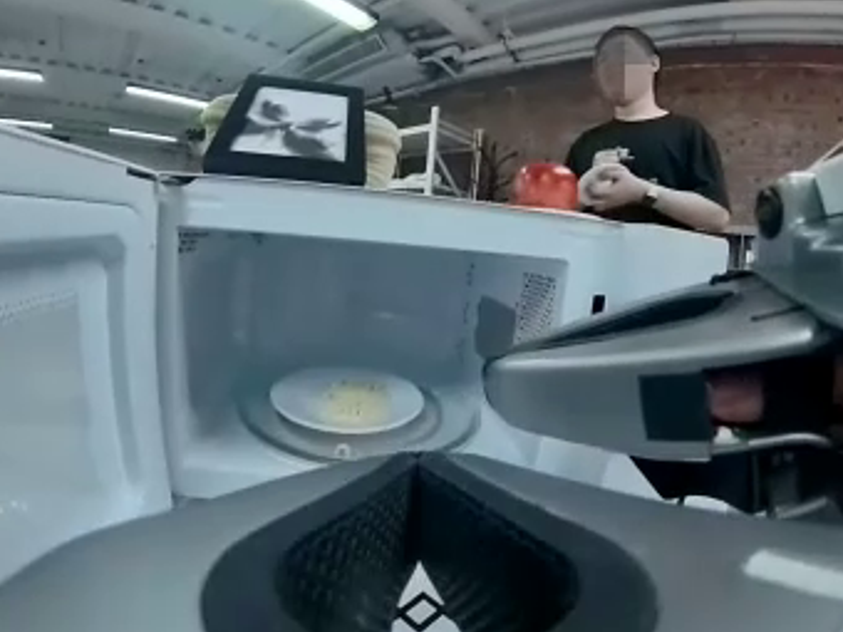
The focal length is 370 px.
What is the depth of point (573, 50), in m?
2.489
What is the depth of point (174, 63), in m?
3.081
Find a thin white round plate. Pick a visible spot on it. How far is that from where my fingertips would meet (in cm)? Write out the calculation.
Where the fingertips would meet: at (445, 445), depth ≈ 11.0 cm
Thin white round plate: at (331, 400), depth ≈ 35.4 cm
Forward = object depth − fingertip depth = 35.4 − 11.0 = 24.4 cm
Right of the fingertips ≈ -9.6 cm
Down from the fingertips ≈ 7.2 cm
Total distance = √(forward² + right² + down²) = √(24.4² + (-9.6)² + 7.2²) = 27.2 cm
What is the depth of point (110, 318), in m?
0.166
